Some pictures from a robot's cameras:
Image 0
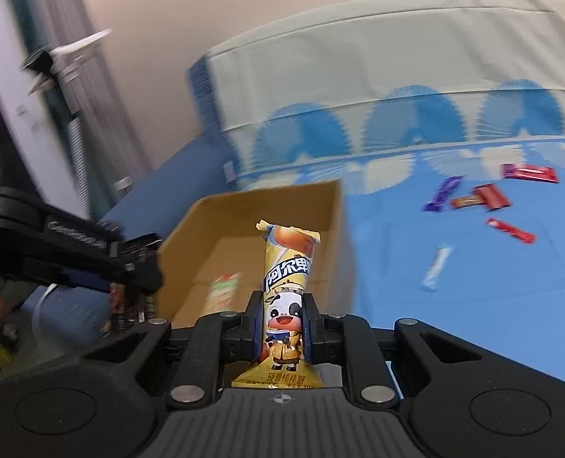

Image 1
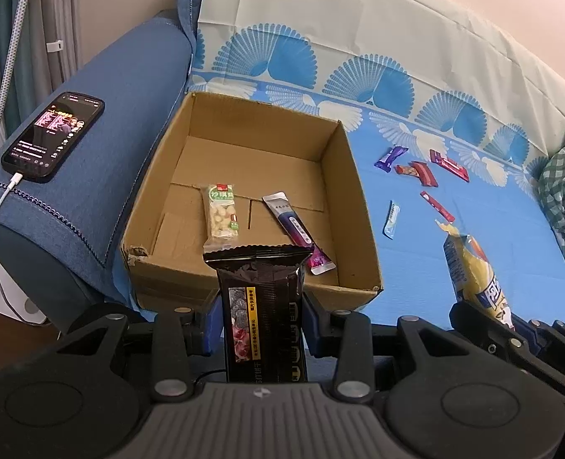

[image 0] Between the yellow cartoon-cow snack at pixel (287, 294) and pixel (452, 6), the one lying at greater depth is pixel (452, 6).
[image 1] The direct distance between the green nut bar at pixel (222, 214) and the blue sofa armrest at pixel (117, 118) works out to 21.1 cm.
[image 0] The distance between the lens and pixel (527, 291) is 36.7 cm.
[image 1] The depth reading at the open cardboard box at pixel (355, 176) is 45.8 cm.
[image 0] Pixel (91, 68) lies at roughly 92.2 cm from the camera.
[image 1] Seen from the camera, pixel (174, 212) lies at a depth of 44.7 cm.
